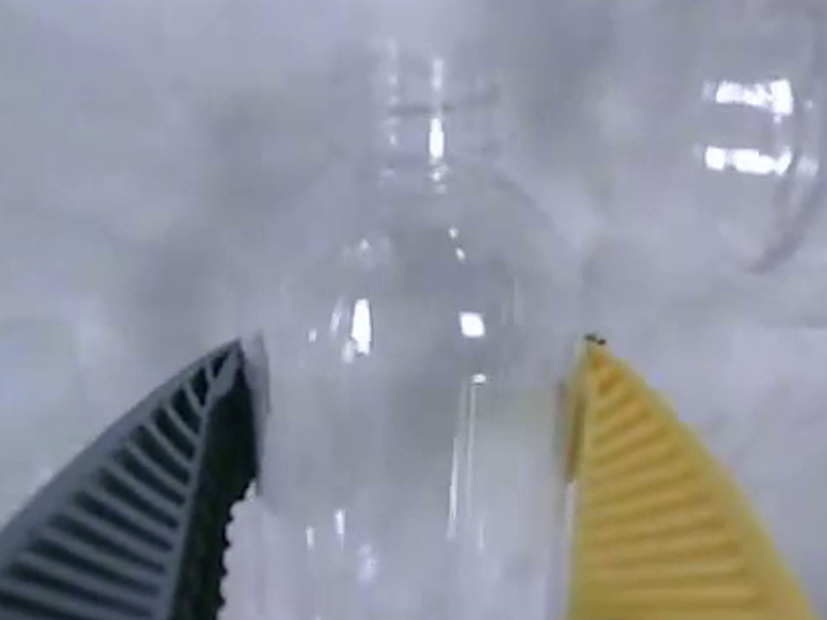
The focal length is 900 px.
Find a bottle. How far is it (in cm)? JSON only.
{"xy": [422, 314], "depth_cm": 12.8}
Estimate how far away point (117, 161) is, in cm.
12.8
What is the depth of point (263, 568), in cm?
14.2
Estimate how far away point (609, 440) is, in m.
0.110
